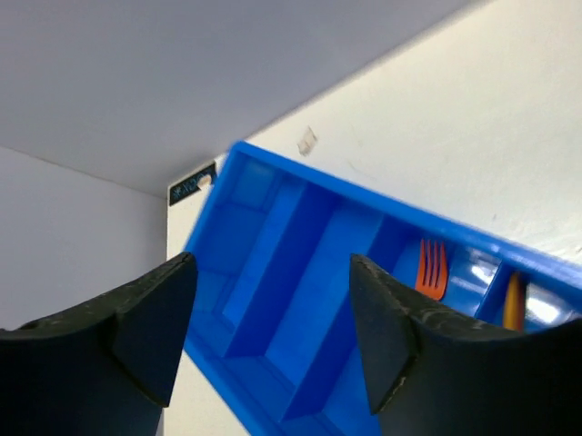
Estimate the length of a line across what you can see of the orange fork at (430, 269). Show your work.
Actual size ~ 2.2 cm
Edges: (418, 268), (447, 271)
Apparent size = sqrt((447 - 418)**2 + (271 - 268)**2) = 29 px
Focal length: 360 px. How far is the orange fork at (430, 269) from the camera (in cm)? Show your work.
Distance from the camera = focal length * actual size / apparent size = 360 * 2.2 / 29 = 27.3 cm
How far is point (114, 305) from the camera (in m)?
0.089
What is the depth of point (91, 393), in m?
0.069
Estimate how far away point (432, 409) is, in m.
0.066
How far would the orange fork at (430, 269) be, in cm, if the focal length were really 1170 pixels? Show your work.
Distance from the camera = focal length * actual size / apparent size = 1170 * 2.2 / 29 = 88.8 cm
